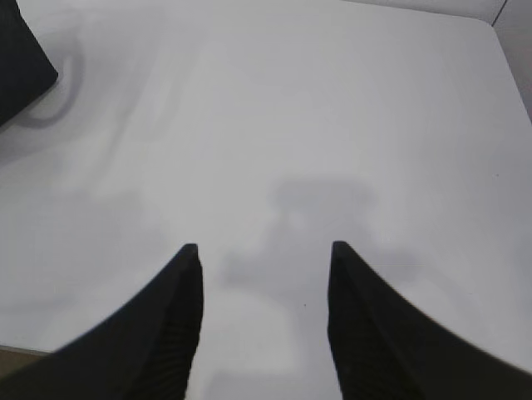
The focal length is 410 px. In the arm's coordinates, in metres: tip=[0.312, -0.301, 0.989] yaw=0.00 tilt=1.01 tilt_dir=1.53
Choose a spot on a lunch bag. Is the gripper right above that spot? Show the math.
Lunch bag: at (21, 58)
Where the gripper would land: (238, 386)
Offset right in the picture ≈ -0.243 m
Offset up in the picture ≈ 0.317 m
Picture right, in the arm's axes = (cos(yaw), sin(yaw)) = (cos(0.00), sin(0.00)) = (1.000, 0.000)
Picture up, in the arm's axes = (-sin(yaw), cos(yaw)) = (0.000, 1.000)
Move = offset right · picture right + offset up · picture up = -0.243 · (1.000, 0.000) + 0.317 · (0.000, 1.000) = (-0.243, 0.317) m
New position = tip + move = (0.312, -0.301) + (-0.243, 0.317) = (0.069, 0.016) m
Length of the move = √((-0.243)² + 0.317²) = 0.399 m
Lined up (within 0.02 m)? 0.399 ≥ 0.02, so no
